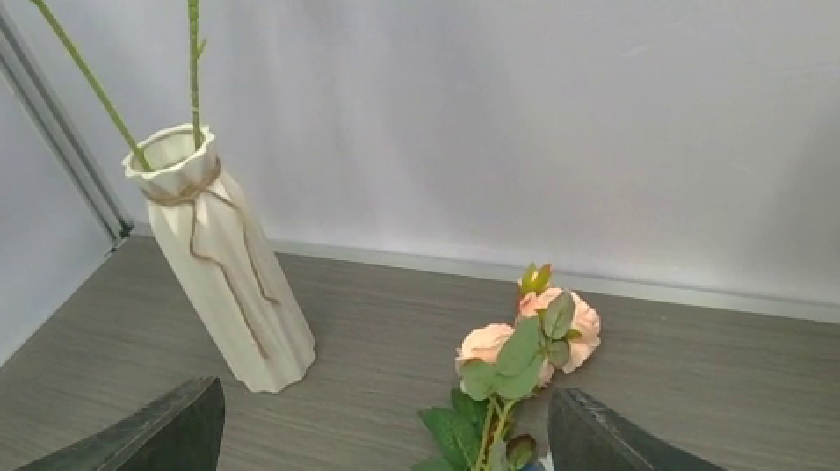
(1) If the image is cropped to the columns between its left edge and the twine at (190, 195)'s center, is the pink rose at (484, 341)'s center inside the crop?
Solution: no
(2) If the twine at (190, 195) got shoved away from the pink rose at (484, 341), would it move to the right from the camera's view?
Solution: no
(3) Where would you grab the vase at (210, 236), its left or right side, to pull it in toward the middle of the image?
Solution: right
